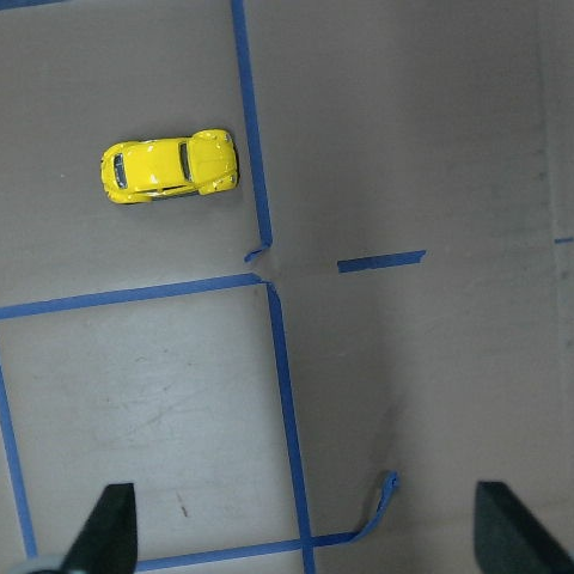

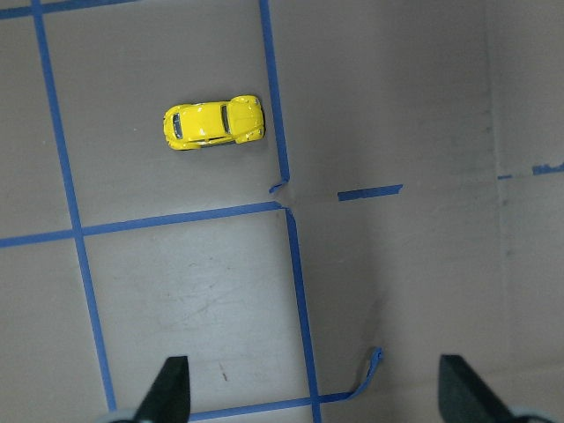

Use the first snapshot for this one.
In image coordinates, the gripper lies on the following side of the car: right.
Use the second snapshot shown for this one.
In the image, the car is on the left.
